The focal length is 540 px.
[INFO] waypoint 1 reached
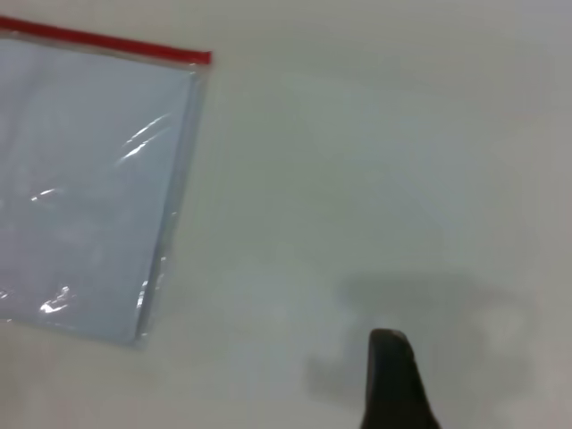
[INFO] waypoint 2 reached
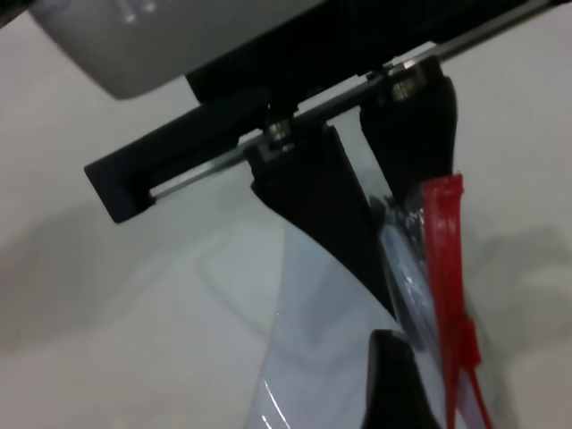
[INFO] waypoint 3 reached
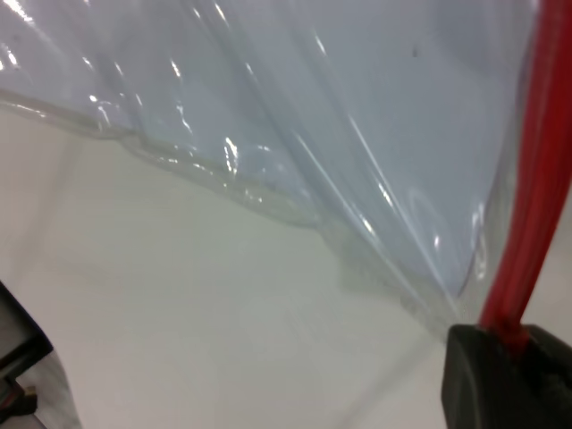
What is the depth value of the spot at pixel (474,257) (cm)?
Looks like 16.2 centimetres.

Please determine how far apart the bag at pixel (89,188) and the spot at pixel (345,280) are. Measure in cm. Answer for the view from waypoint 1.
Approximately 21.5 centimetres.

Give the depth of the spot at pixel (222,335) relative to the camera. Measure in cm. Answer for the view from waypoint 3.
Depth: 21.3 centimetres.

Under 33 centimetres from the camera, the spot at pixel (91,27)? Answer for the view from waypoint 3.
Yep.

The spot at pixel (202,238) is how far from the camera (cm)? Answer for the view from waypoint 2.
It's about 41.5 centimetres away.

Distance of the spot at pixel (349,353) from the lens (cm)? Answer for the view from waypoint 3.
Roughly 19.9 centimetres.

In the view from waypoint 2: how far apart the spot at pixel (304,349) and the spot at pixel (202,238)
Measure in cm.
About 12.3 centimetres apart.

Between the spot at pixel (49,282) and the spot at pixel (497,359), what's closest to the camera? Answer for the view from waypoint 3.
The spot at pixel (497,359), it seems.

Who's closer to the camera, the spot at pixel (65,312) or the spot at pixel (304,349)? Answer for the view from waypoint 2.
It looks like the spot at pixel (304,349) is nearer.

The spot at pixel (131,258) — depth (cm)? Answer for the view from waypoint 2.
The spot at pixel (131,258) sits about 43.1 centimetres away.

